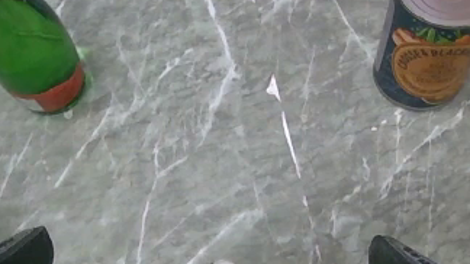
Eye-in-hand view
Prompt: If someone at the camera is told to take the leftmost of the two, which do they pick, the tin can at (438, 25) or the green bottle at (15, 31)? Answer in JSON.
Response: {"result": "the green bottle"}

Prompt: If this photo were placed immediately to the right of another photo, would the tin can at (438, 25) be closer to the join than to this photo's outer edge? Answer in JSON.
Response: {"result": "no"}

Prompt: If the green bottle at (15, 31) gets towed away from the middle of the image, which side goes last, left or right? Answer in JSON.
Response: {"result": "right"}

